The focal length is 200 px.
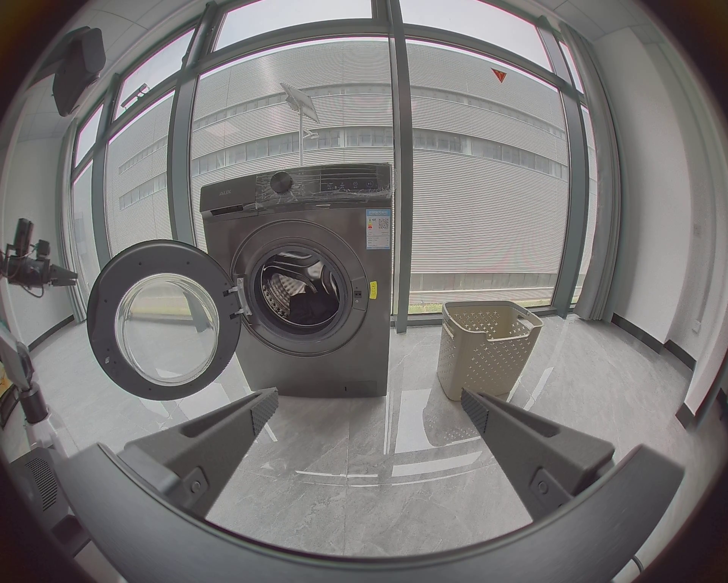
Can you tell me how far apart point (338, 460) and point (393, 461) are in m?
0.173

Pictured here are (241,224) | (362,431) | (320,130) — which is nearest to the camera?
(241,224)

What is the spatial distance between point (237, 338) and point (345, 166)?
0.602 m

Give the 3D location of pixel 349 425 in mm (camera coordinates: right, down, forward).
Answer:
(-53, 484, 626)

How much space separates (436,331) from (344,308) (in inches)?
32.60

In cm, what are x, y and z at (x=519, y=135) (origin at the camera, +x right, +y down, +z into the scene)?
(101.0, -101.2, 85.5)

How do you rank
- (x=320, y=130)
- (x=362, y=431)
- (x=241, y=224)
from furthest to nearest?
1. (x=320, y=130)
2. (x=362, y=431)
3. (x=241, y=224)

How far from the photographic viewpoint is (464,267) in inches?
46.93

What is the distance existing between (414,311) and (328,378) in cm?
79.9

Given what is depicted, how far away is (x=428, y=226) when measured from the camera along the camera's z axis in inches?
42.77

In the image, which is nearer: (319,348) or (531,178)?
(319,348)

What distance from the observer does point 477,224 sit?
1089 mm

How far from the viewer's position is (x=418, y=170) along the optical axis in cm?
96.3

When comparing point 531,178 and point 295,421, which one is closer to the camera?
point 295,421

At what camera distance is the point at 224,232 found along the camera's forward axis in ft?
1.639

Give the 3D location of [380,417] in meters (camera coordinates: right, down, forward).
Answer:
(0.058, 0.471, 0.656)

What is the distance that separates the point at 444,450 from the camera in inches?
19.96

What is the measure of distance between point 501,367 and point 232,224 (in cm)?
102.6

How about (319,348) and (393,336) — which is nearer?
(319,348)

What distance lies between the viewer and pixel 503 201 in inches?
40.58

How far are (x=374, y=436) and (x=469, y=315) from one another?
623 millimetres

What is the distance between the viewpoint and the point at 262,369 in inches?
26.71

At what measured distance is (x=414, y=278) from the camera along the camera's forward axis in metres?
1.219
